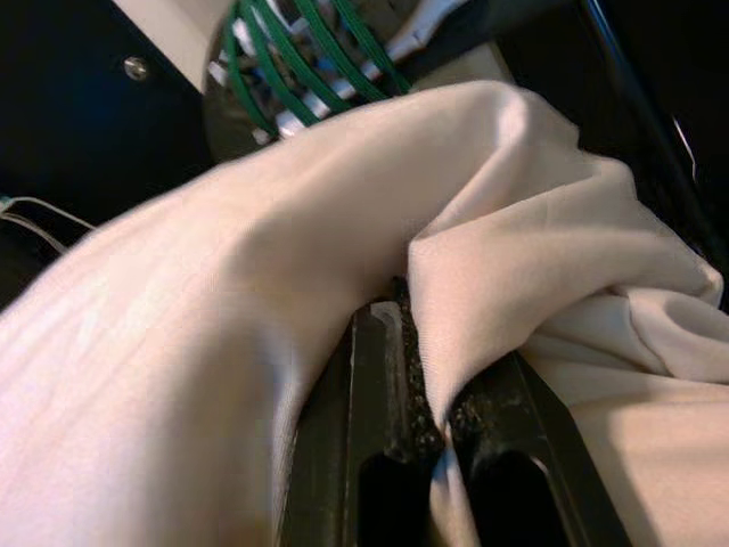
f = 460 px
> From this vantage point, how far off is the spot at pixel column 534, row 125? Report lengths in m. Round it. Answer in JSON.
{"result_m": 0.11}
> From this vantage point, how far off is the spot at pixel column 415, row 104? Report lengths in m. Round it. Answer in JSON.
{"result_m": 0.11}
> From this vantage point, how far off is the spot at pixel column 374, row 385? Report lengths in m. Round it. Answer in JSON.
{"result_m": 0.06}
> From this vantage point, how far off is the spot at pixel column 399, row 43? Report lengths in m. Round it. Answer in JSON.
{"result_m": 0.40}
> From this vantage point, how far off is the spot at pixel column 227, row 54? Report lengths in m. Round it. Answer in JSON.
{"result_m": 0.45}
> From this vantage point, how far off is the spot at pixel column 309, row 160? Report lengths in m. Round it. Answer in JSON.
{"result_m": 0.11}
